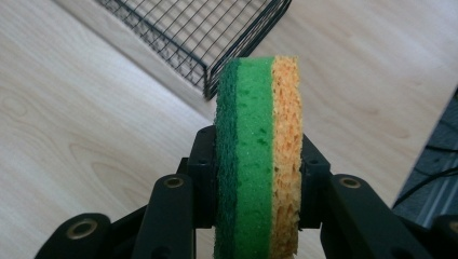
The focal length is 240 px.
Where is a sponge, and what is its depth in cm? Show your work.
Location: (258, 121)
Opposite edges: (217, 157), (299, 157)
Span in the image = 299 - 217 = 82 px
Actual span ≈ 2.6 cm
Depth = focal length · actual span / span in the image = 240 · 2.6 / 82 = 7.6 cm
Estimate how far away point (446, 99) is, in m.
0.270
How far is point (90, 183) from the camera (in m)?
0.218
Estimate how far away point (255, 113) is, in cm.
7.0
